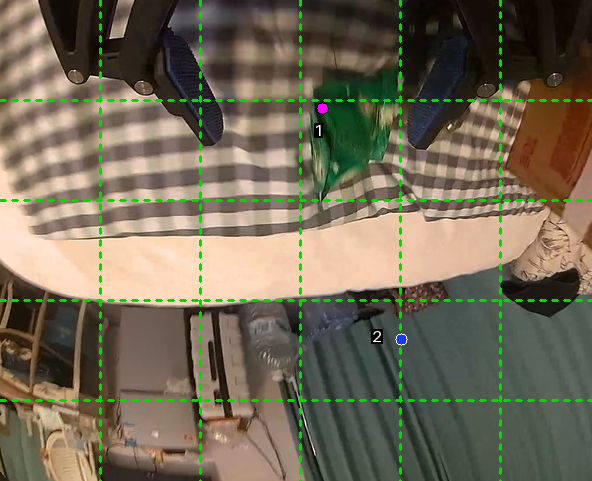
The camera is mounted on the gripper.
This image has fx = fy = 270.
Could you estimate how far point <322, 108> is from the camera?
106 millimetres.
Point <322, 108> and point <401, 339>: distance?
2037 millimetres.
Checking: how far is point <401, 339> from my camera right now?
1813 millimetres.
